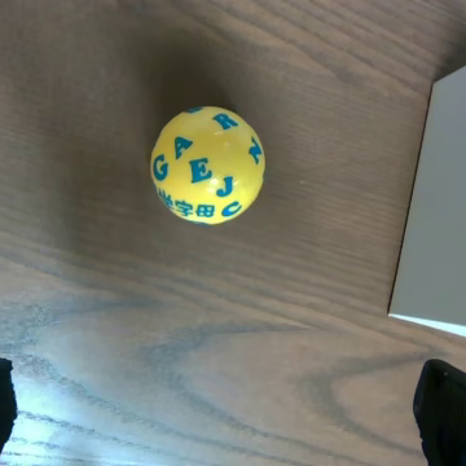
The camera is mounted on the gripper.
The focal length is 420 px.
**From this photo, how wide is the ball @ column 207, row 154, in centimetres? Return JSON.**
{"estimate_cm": 6.1}

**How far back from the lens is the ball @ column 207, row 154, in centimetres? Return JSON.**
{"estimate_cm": 21.3}

